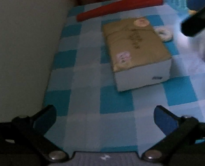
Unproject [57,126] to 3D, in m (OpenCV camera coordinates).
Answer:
(-0.074, 0.074, 0.257)

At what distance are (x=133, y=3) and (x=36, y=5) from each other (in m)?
0.281

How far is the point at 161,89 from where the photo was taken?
10.41 inches

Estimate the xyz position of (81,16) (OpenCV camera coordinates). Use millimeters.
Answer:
(-62, -192, 441)

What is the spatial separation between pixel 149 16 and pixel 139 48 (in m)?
0.209

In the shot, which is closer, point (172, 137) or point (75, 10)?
point (172, 137)

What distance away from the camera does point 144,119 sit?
9.43 inches

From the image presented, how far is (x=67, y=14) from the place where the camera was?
48.1 centimetres

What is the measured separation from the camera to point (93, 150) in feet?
0.733

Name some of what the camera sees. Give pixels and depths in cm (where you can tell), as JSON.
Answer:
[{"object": "blue-checked worktop", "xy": [183, 96], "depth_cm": 24.7}, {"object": "little white ring", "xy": [165, 34]}, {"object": "tan tissue pack", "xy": [136, 51], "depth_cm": 24.6}]

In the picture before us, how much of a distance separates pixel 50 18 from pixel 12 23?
6.38 inches

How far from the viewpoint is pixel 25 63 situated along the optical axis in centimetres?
24.3

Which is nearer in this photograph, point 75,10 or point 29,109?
point 29,109

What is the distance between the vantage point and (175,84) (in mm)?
265

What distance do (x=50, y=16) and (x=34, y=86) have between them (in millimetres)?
182

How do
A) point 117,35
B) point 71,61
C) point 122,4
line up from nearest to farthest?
point 117,35 < point 71,61 < point 122,4

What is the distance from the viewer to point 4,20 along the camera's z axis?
0.186 meters

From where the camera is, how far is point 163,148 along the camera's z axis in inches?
2.51
